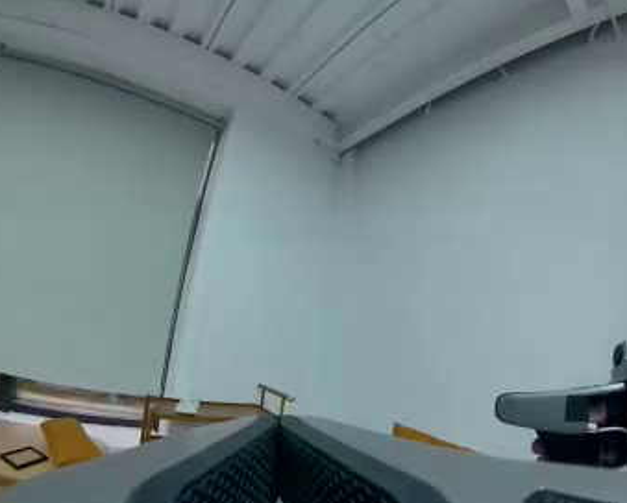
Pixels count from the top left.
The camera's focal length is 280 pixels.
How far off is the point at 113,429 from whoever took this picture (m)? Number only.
1.17

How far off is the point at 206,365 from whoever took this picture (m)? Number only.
1.40

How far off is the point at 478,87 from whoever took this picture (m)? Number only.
1.62

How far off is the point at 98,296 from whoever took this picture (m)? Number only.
1.24

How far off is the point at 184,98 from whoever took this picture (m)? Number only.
1.73

